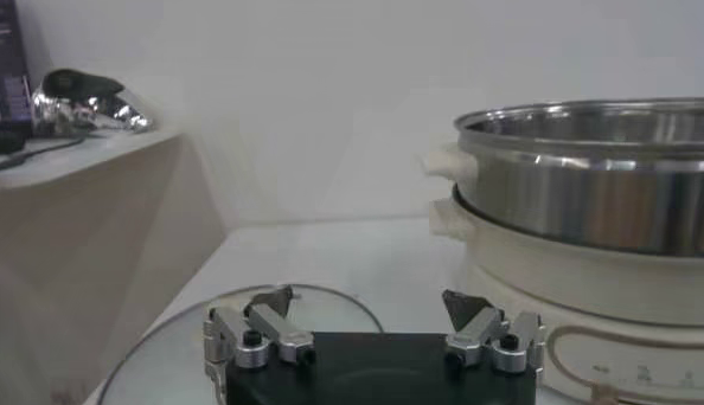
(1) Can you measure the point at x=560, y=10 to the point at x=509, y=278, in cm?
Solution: 56.3 centimetres
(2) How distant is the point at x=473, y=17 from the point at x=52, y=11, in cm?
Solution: 74.7 centimetres
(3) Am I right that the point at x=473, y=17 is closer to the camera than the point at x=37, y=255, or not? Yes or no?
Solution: yes
